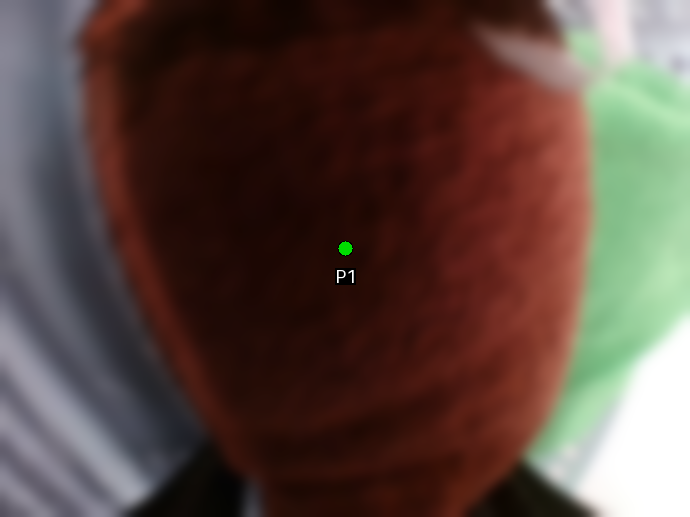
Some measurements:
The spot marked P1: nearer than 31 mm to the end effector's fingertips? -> no
